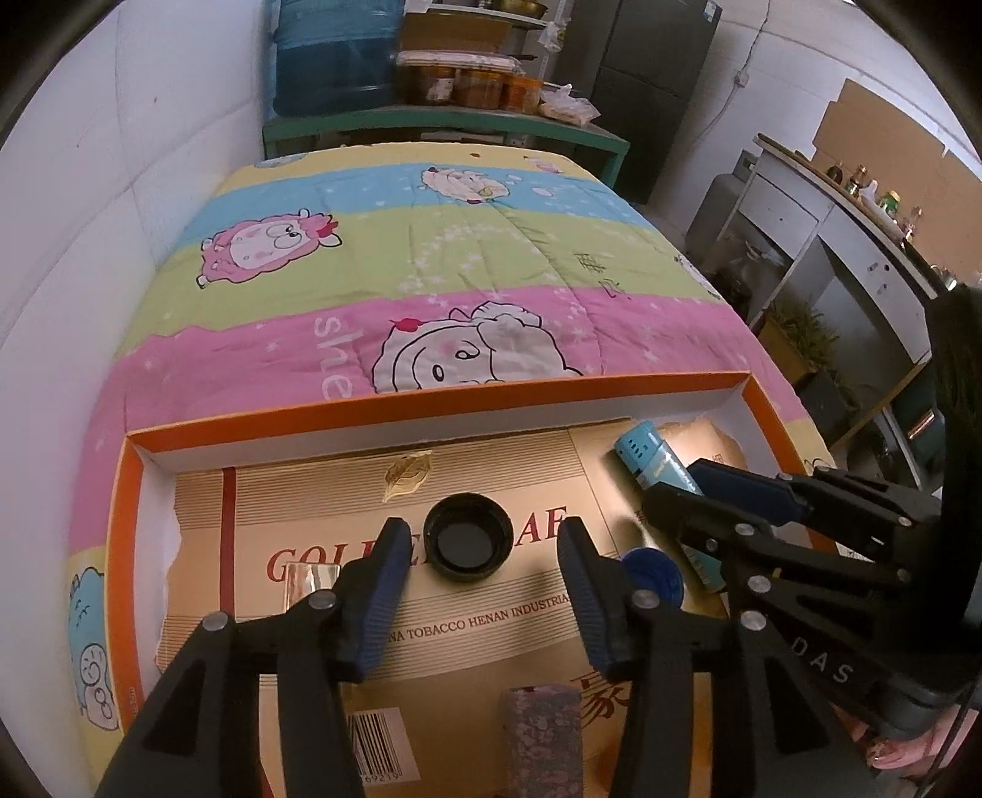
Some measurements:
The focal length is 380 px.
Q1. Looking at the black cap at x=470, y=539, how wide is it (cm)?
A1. About 3.0 centimetres

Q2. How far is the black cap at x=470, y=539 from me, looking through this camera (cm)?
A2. About 12.6 centimetres

